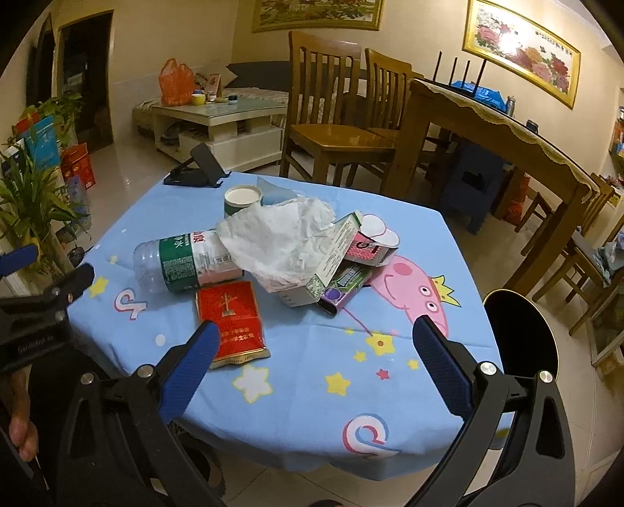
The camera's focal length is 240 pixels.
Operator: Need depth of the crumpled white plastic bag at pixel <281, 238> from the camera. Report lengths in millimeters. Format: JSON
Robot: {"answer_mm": 258}
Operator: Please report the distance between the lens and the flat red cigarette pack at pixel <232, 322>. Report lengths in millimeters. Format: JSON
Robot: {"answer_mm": 214}
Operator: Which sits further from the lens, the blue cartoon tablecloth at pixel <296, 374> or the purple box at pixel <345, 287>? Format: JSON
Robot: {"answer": "purple box"}
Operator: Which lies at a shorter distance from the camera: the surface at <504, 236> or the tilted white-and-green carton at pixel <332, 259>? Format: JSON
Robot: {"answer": "tilted white-and-green carton at pixel <332, 259>"}
